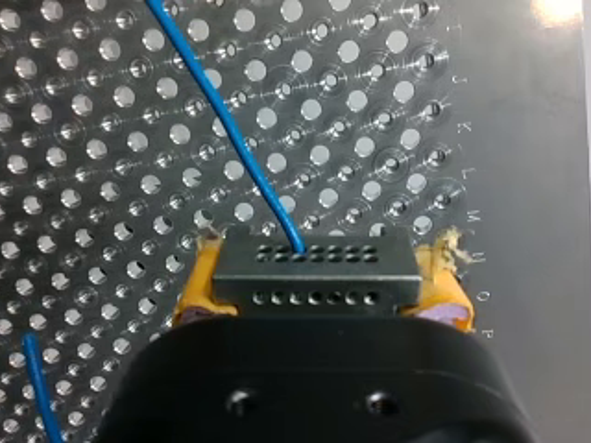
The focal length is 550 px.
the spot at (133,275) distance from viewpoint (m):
0.277
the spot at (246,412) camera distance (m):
0.075
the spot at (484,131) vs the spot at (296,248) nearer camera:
spot at (296,248)
